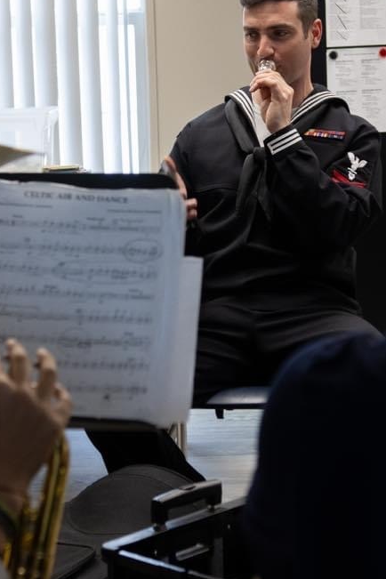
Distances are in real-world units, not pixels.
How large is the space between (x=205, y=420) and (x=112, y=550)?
8.29 feet

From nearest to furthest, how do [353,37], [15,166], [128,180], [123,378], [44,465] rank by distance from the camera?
1. [44,465]
2. [123,378]
3. [128,180]
4. [15,166]
5. [353,37]

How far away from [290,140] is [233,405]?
708mm

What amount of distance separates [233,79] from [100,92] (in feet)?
1.83

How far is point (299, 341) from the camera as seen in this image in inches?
118

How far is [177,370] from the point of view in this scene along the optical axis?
1.42 metres

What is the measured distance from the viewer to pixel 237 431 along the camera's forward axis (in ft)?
13.9

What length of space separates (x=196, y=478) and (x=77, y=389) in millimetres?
1706

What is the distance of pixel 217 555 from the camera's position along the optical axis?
2.00 meters

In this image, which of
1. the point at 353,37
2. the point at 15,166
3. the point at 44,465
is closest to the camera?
the point at 44,465

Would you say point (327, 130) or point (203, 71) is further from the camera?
point (203, 71)

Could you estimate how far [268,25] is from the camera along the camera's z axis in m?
3.34

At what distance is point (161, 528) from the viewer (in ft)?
6.36

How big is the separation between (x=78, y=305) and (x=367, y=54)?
336 centimetres

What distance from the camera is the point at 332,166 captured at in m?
3.21

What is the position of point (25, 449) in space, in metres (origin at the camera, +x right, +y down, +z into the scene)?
(-0.15, 0.14, 1.08)

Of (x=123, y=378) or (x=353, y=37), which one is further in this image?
(x=353, y=37)

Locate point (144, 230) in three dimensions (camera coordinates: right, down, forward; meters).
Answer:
(-0.06, -0.07, 1.46)

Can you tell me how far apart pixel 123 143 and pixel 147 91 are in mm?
243

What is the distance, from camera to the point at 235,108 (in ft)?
11.1

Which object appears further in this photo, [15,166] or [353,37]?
[353,37]

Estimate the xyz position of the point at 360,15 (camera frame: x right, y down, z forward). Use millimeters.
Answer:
(632, -1033, 4530)

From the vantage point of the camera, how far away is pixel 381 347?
797 mm
